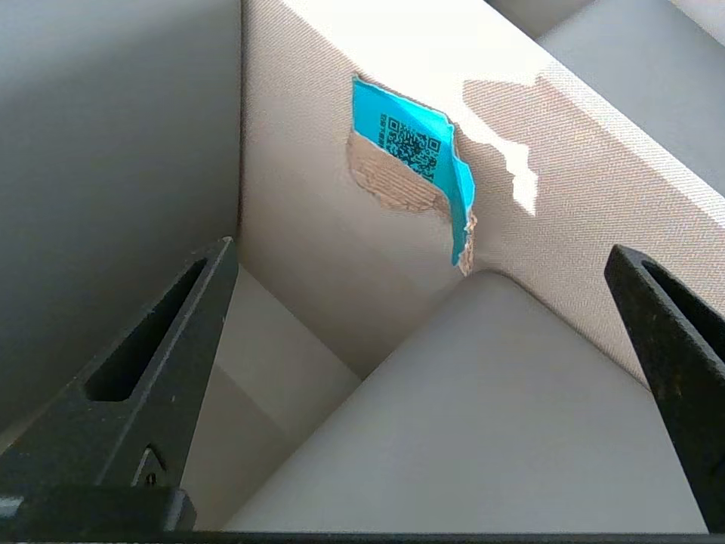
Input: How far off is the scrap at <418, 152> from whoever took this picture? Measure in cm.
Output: Somewhere near 29.6 cm.
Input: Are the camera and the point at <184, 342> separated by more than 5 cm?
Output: Yes
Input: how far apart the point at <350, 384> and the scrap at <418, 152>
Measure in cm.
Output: 35.1 cm or so.
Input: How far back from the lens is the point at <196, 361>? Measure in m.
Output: Roughly 0.103 m from the viewpoint.
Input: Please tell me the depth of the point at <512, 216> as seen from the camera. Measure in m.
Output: The point at <512, 216> sits about 0.282 m away.
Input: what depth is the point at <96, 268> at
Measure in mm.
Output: It's about 377 mm away.
